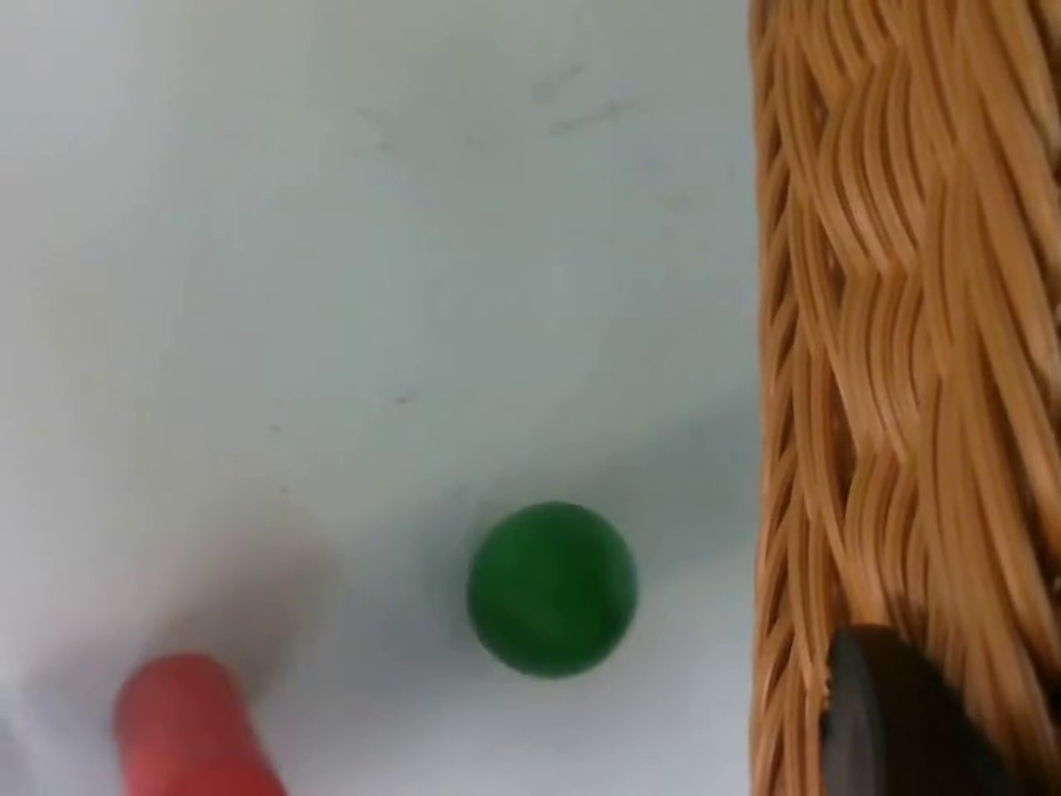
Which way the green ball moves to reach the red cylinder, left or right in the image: left.
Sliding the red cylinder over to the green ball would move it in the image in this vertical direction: up.
